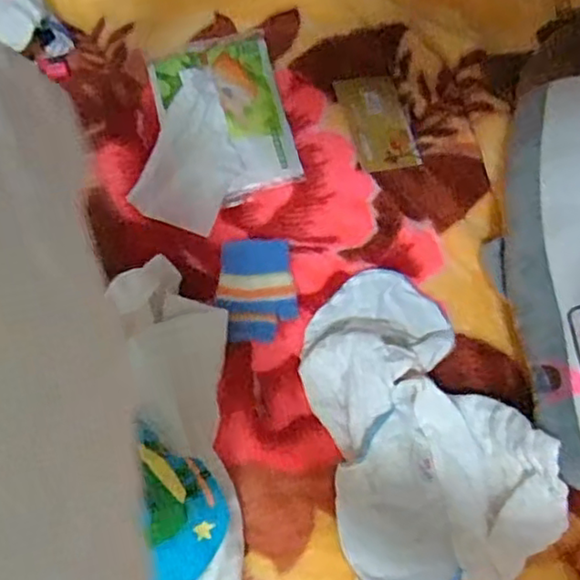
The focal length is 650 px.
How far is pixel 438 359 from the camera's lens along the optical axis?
495mm

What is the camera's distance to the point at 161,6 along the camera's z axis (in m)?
0.605

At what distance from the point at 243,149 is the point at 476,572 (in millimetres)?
356

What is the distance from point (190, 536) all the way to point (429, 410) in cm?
18.3

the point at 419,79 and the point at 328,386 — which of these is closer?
the point at 328,386

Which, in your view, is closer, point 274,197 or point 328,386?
point 328,386

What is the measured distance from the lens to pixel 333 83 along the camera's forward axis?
1.795 ft

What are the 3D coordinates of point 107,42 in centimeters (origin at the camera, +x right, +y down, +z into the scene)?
(-15.8, -21.3, 56.6)

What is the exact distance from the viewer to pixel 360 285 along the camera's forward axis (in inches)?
19.72

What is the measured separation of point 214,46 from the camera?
55.1 cm

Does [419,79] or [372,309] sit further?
[419,79]

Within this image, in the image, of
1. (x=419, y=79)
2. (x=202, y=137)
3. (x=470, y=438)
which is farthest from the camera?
(x=419, y=79)

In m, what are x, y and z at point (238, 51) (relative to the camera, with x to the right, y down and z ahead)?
(-0.043, -0.201, 0.552)

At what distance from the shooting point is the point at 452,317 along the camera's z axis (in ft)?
1.711

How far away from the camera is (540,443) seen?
427 millimetres

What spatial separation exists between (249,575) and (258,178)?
0.970ft

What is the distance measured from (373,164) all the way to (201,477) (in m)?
0.281

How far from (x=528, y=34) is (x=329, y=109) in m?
0.213

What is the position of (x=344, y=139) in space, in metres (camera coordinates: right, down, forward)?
(0.045, -0.124, 0.537)

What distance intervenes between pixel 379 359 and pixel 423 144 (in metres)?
0.206

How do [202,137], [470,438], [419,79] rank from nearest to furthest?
1. [470,438]
2. [202,137]
3. [419,79]

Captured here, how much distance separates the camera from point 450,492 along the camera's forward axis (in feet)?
1.506

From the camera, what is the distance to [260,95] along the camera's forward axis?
0.543 m
